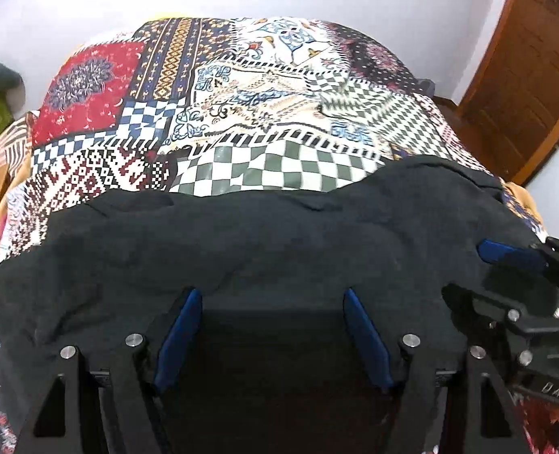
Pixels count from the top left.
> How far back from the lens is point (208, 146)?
Approximately 19.4 centimeters.
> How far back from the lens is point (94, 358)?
Approximately 5.9 centimeters.
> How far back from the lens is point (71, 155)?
Approximately 20.5 centimeters.
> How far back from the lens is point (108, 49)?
Approximately 25.3 centimeters.
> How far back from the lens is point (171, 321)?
Approximately 8.1 centimeters.
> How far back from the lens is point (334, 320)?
Approximately 10.9 centimeters.
